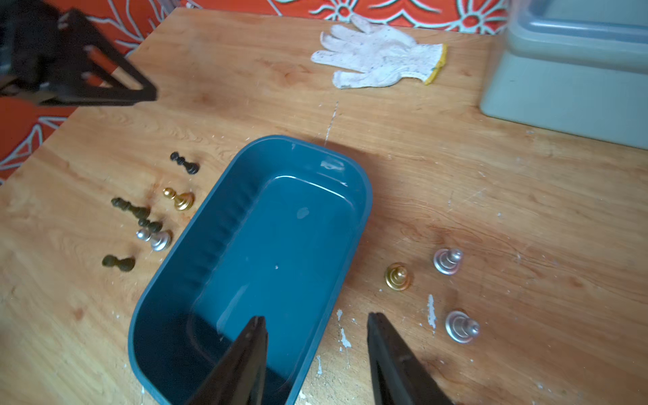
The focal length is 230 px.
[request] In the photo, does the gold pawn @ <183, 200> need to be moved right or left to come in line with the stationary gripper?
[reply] right
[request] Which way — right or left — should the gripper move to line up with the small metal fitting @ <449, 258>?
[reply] right
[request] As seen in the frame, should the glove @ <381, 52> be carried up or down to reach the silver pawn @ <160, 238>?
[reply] down
